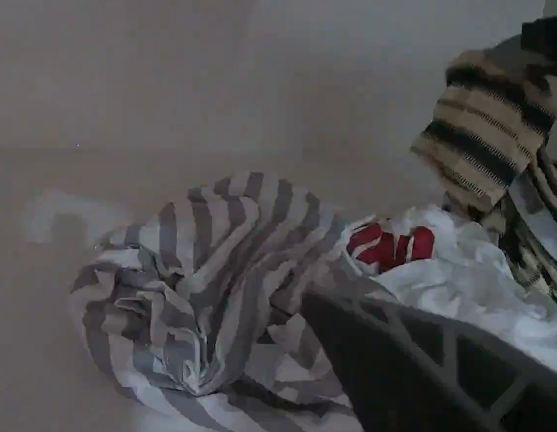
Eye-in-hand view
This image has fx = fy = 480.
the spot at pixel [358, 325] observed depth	9.7 centimeters
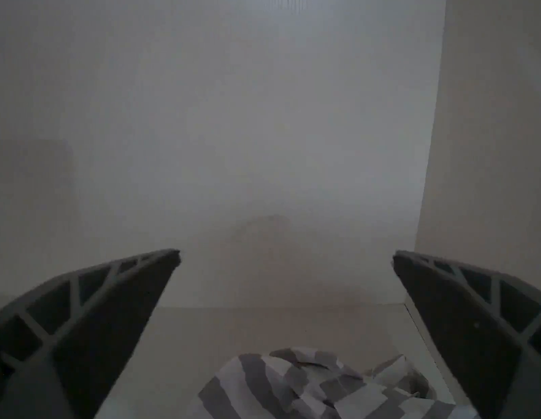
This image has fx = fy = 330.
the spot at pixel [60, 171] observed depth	43.2 centimeters
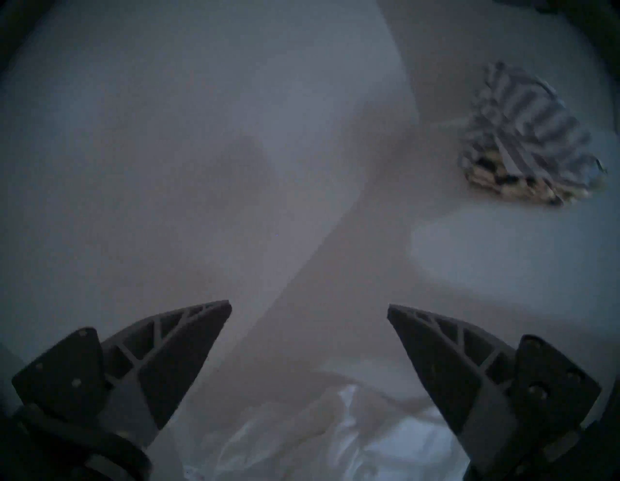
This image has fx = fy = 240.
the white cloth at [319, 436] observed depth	26.6 centimeters
